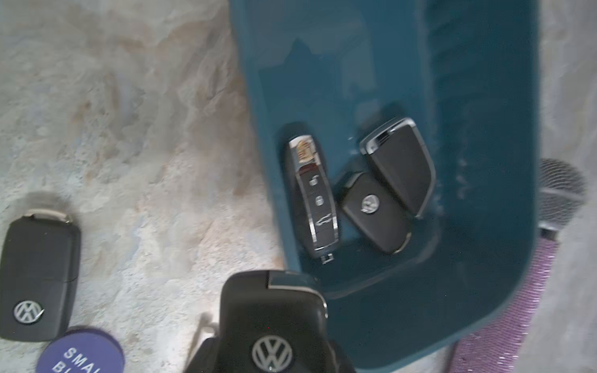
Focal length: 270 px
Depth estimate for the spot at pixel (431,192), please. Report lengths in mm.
212
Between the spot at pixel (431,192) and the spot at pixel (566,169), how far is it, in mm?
107
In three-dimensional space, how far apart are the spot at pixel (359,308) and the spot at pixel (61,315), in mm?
179
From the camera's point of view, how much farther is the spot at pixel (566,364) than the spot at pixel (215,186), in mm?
170
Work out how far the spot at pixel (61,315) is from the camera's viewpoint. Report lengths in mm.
129
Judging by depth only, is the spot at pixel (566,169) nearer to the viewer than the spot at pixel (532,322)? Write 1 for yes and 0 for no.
1
